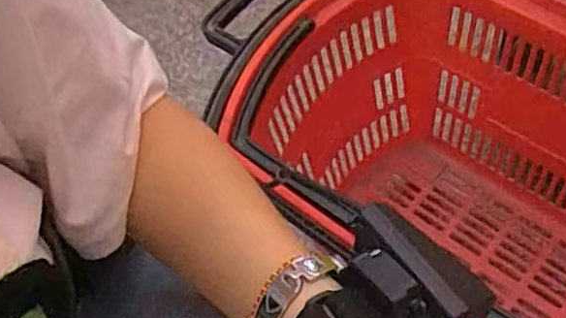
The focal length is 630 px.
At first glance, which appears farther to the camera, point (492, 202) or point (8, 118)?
point (492, 202)

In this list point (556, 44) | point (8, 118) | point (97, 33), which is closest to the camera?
point (8, 118)

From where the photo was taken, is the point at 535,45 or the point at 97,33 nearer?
the point at 97,33

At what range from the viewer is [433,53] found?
74.0 centimetres

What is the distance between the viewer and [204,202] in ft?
1.029

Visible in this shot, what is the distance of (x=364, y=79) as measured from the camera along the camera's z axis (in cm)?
76.0

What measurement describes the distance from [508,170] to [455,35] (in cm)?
20.1

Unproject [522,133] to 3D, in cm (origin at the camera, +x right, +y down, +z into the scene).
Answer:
(29.5, -3.2, 74.5)

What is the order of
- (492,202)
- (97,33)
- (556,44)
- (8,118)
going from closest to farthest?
(8,118), (97,33), (556,44), (492,202)

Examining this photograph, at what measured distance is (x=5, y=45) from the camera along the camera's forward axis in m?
0.251

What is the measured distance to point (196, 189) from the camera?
1.044 feet

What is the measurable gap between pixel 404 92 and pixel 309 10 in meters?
0.197

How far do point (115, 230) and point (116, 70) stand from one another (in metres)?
0.078

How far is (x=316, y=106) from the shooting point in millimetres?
716

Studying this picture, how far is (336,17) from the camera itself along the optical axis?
669mm

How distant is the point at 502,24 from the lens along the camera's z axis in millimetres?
660

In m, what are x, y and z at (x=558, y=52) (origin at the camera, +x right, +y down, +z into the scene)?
(0.287, -0.111, 0.632)

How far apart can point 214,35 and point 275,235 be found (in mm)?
399

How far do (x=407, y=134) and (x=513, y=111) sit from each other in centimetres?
16.1

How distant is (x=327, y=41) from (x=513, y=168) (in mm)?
306

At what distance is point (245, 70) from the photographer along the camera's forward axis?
642 millimetres

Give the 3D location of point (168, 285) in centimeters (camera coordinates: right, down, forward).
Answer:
(-6.6, 7.6, 38.3)

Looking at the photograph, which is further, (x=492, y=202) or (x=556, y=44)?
(x=492, y=202)
